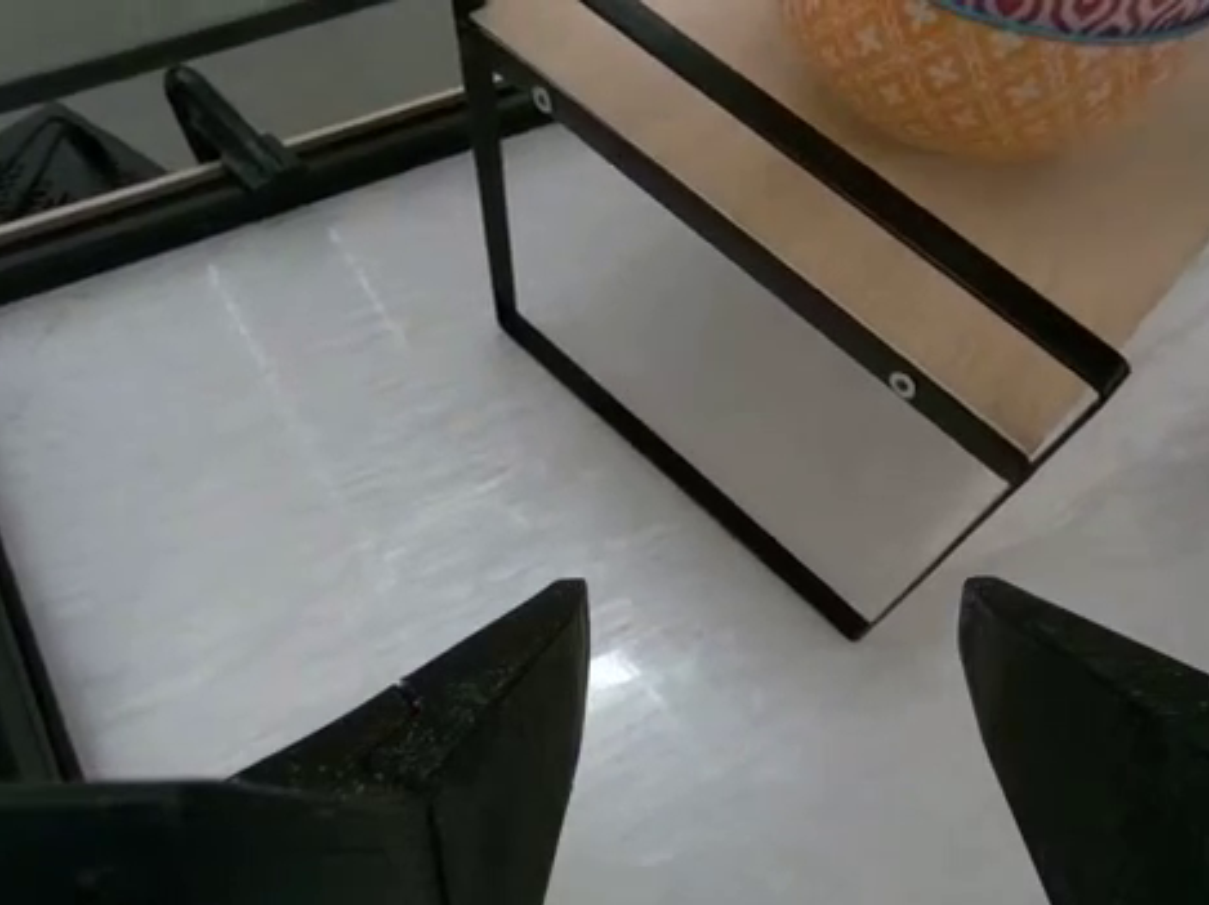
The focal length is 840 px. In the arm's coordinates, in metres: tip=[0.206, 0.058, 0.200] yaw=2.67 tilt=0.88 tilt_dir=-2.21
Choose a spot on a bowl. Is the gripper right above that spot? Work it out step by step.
Bowl: at (983, 91)
Spot straight below the gripper: (614, 820)
Error right in the image ≈ 0.066 m
Error up in the image ≈ 0.150 m
Image right, in the arm's axes = (cos(yaw), sin(yaw)) = (cos(2.67), sin(2.67)) = (-0.891, 0.454)
Image up, in the arm's axes = (-sin(yaw), cos(yaw)) = (-0.454, -0.891)
Move = error right * image right + error up * image up = 0.066 * (-0.891, 0.454) + 0.150 * (-0.454, -0.891) = (-0.127, -0.104) m
Target = tip + move = (0.206, 0.058) + (-0.127, -0.104) = (0.079, -0.046) m
Distance to move = sqrt((-0.127)^2 + (-0.104)^2) = 0.164 m
Lined up (within 0.02 m)? 0.164 >= 0.02, so no
